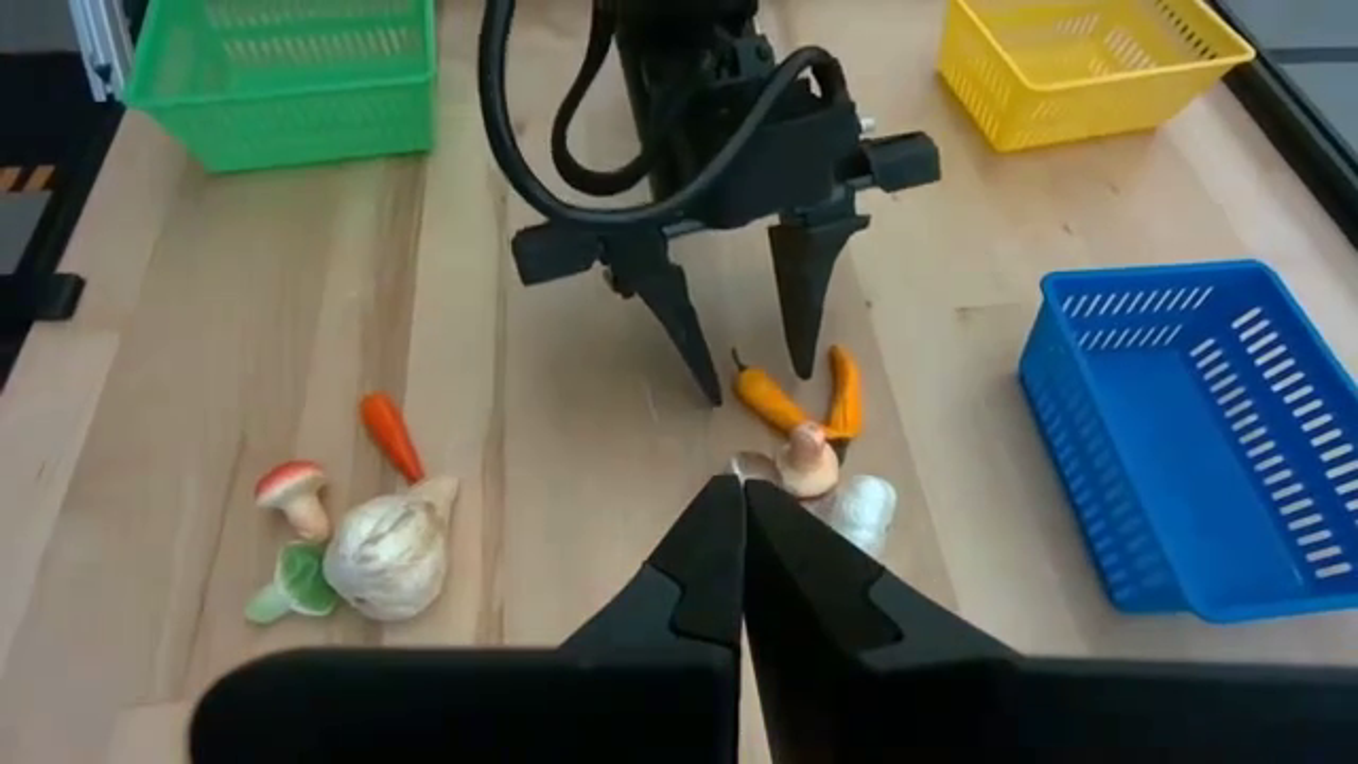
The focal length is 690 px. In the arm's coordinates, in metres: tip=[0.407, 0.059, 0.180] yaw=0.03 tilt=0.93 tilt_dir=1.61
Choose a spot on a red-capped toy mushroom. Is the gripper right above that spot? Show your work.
Red-capped toy mushroom: at (289, 487)
Going straight down, the gripper lands at: (719, 690)
Offset right in the picture ≈ -0.172 m
Offset up in the picture ≈ 0.071 m
Picture right, in the arm's axes = (cos(yaw), sin(yaw)) = (cos(0.03), sin(0.03)) = (1.000, 0.030)
Picture up, in the arm's axes = (-sin(yaw), cos(yaw)) = (-0.030, 1.000)
Move = offset right × picture right + offset up × picture up = -0.172 × (1.000, 0.030) + 0.071 × (-0.030, 1.000) = (-0.174, 0.066) m
New position = tip + move = (0.407, 0.059) + (-0.174, 0.066) = (0.233, 0.125) m
Distance to move = √((-0.174)² + 0.066²) = 0.186 m
Lined up (within 0.02 m)? 0.186 ≥ 0.02, so no
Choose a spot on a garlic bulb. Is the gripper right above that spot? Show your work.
Garlic bulb: at (389, 544)
Going straight down, the gripper lands at: (719, 690)
Offset right in the picture ≈ -0.119 m
Offset up in the picture ≈ 0.042 m
Picture right, in the arm's axes = (cos(yaw), sin(yaw)) = (cos(0.03), sin(0.03)) = (1.000, 0.030)
Picture up, in the arm's axes = (-sin(yaw), cos(yaw)) = (-0.030, 1.000)
Move = offset right × picture right + offset up × picture up = -0.119 × (1.000, 0.030) + 0.042 × (-0.030, 1.000) = (-0.120, 0.038) m
New position = tip + move = (0.407, 0.059) + (-0.120, 0.038) = (0.287, 0.097) m
Distance to move = √((-0.120)² + 0.038²) = 0.126 m
Lined up (within 0.02 m)? 0.126 ≥ 0.02, so no
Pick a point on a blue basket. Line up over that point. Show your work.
Blue basket: at (1185, 380)
Going straight down, the gripper lands at: (719, 690)
Offset right in the picture ≈ 0.238 m
Offset up in the picture ≈ 0.143 m
Picture right, in the arm's axes = (cos(yaw), sin(yaw)) = (cos(0.03), sin(0.03)) = (1.000, 0.030)
Picture up, in the arm's axes = (-sin(yaw), cos(yaw)) = (-0.030, 1.000)
Move = offset right × picture right + offset up × picture up = 0.238 × (1.000, 0.030) + 0.143 × (-0.030, 1.000) = (0.234, 0.150) m
New position = tip + move = (0.407, 0.059) + (0.234, 0.150) = (0.641, 0.209) m
Distance to move = √(0.234² + 0.150²) = 0.278 m
Already lined up (within 0.02 m)? 0.278 ≥ 0.02, so no
